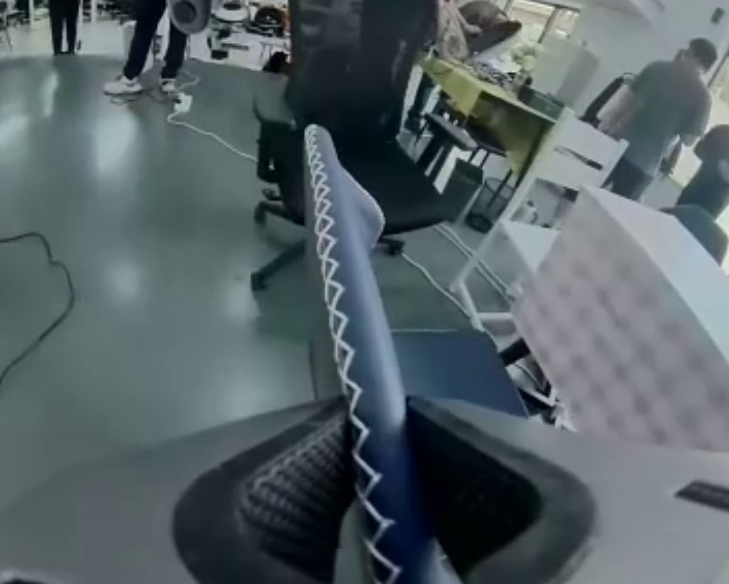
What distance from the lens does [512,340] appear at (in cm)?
119.1

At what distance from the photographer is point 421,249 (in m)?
1.497

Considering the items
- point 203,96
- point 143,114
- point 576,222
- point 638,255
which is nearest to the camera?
point 638,255

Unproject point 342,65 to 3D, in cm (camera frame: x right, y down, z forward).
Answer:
(-7.9, -72.3, 84.5)

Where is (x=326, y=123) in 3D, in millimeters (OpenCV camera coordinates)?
(-137, -573, 968)

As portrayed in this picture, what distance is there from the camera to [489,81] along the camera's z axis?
1370mm

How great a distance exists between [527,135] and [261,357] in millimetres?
1793

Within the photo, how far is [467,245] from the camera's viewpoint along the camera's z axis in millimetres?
1632

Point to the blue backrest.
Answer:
(346, 303)

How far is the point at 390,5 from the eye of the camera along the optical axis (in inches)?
29.35

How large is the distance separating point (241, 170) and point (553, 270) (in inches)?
58.66

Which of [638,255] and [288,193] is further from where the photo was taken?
[288,193]

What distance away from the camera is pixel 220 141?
161.6 cm

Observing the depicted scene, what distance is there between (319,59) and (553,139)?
0.787 m

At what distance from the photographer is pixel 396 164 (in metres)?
1.025

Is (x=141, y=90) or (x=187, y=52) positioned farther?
(x=187, y=52)

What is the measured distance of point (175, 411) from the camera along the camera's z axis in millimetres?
769

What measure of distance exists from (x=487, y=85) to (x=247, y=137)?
4.686 ft
